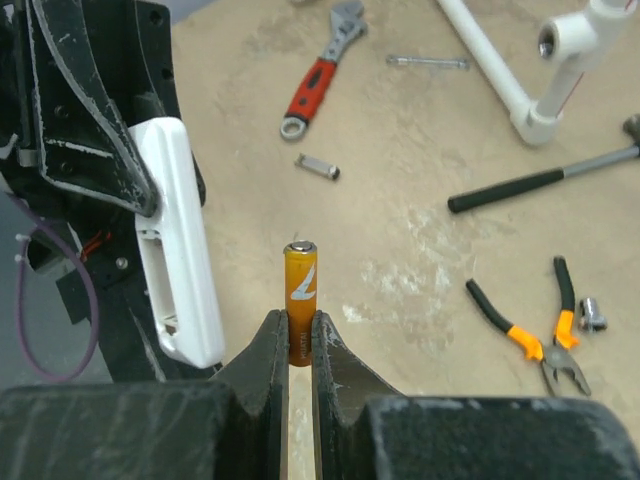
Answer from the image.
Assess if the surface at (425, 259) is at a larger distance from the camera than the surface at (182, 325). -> yes
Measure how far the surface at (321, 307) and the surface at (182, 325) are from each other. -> 10 inches
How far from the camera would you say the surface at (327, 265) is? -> 19 inches
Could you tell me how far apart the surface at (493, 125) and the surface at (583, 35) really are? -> 7 inches
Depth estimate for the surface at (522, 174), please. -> 20 inches
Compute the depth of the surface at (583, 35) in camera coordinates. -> 14 inches
